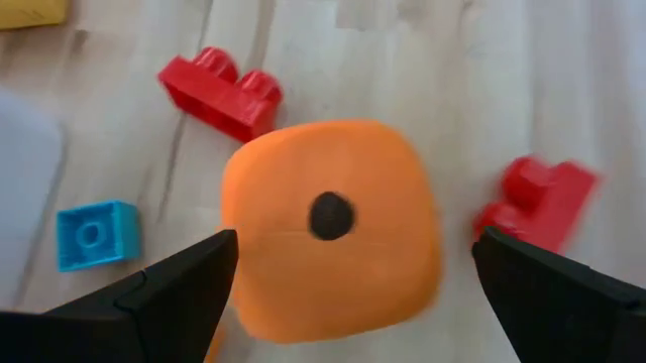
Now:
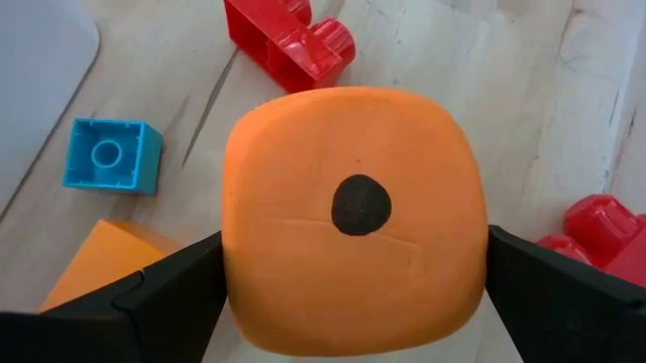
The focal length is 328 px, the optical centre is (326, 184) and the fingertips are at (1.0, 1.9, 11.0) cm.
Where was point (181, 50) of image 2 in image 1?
[135, 130]
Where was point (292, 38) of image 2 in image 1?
[224, 97]
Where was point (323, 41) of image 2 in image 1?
[250, 92]
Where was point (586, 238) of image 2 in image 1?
[517, 196]
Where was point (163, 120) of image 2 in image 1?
[132, 193]
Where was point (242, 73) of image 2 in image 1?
[193, 133]
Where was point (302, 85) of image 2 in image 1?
[244, 130]
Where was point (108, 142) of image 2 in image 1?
[89, 225]
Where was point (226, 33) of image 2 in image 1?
[171, 105]
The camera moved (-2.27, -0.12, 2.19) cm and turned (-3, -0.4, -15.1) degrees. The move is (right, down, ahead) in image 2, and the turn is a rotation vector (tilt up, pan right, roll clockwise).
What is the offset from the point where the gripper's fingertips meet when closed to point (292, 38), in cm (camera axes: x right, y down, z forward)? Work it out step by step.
Same point in image 1: (224, 97)
Lens distortion: small
Corrected for the turn = (224, 97) rotated by (3, 0.4, 15.1) degrees = (254, 55)
Parallax in x = 254 − 292 = -38 px
Pixels from centre = 254 − 326 = -72 px
Depth = (focal length × move right − pixels from centre × move ahead) ÷ parallax = (328 × (-2.27) − (-72) × 2.19) ÷ (-38) = (-744.56 − (-157.68)) ÷ (-38) = -586.88 ÷ (-38) = 15.4 cm
Right of the camera = (x − centre x) × depth ÷ focal length = (292 − 326) × 15.4 ÷ 328 = -1.6 cm
Down from the camera = (y − centre y) × depth ÷ focal length = (38 − 184) × 15.4 ÷ 328 = -6.9 cm
Offset = (right, down, depth) − fingertips = (-1.6, -6.9, 15.4) − (1.0, 1.9, 11.0) = (-2.6, -8.8, 4.4) cm
Between the fingers? no
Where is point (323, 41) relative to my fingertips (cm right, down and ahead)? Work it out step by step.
Same point in image 1: (250, 92)
Lens distortion: small
Corrected for the turn = (250, 92) rotated by (3, 0.4, 15.1) degrees = (280, 57)
Parallax in x = 280 − 323 = -43 px
Pixels from centre = 280 − 326 = -46 px
Depth = (focal length × move right − pixels from centre × move ahead) ÷ parallax = (328 × (-2.27) − (-46) × 2.19) ÷ (-43) = (-744.56 − (-100.74)) ÷ (-43) = -643.82 ÷ (-43) = 15.0 cm
Right of the camera = (x − centre x) × depth ÷ focal length = (323 − 326) × 15.0 ÷ 328 = -0.1 cm
Down from the camera = (y − centre y) × depth ÷ focal length = (41 − 184) × 15.0 ÷ 328 = -6.5 cm
Offset = (right, down, depth) − fingertips = (-0.1, -6.5, 15.0) − (1.0, 1.9, 11.0) = (-1.1, -8.4, 4.0) cm
Between the fingers? no
